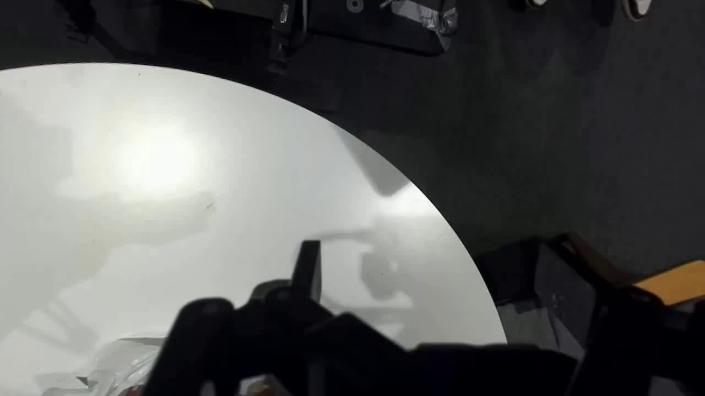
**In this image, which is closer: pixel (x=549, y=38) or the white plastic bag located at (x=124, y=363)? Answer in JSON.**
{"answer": "white plastic bag located at (x=124, y=363)"}

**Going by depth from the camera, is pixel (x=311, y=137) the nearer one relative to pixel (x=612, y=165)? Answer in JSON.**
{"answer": true}

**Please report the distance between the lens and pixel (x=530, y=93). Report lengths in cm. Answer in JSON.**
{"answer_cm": 135}

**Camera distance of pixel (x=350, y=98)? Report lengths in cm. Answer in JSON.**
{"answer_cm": 123}

